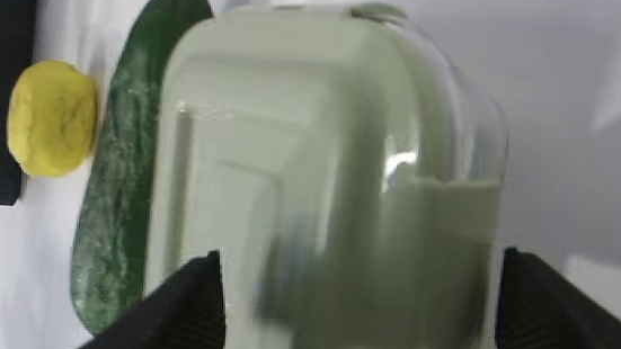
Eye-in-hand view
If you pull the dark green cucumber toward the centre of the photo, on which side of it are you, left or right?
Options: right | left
right
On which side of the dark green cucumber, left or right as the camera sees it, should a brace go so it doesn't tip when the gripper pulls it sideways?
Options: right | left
right
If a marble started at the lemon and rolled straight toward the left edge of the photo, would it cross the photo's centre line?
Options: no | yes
no
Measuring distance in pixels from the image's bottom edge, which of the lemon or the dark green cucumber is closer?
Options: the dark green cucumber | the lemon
the dark green cucumber
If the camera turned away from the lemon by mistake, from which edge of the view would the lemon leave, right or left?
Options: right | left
left
